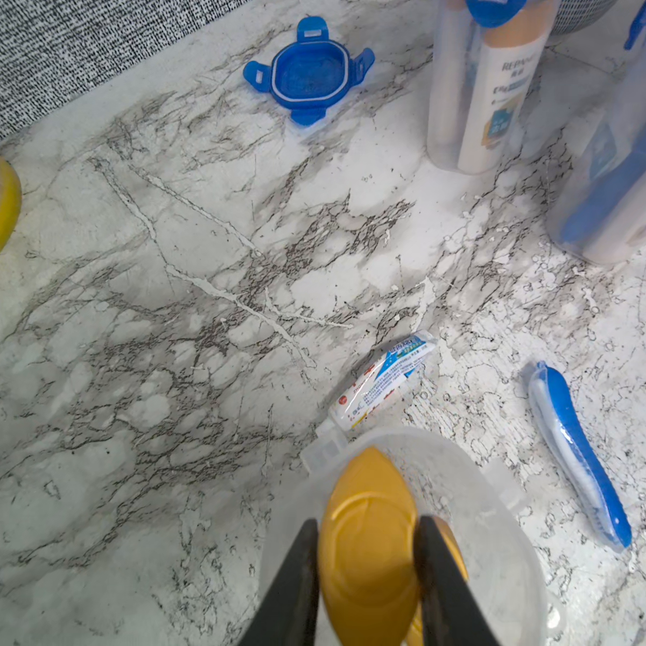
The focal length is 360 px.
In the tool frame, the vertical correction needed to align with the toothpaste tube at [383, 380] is 0.05m down.
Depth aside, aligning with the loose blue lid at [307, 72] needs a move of 0.05m left and 0.14m up.
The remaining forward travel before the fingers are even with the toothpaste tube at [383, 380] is 0.14m.
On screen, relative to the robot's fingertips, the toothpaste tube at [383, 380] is higher.
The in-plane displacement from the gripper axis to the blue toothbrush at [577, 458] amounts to 0.13m right and 0.08m down.
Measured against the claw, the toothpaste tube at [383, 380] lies right.
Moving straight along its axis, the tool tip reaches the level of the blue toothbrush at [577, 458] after 0.10m.
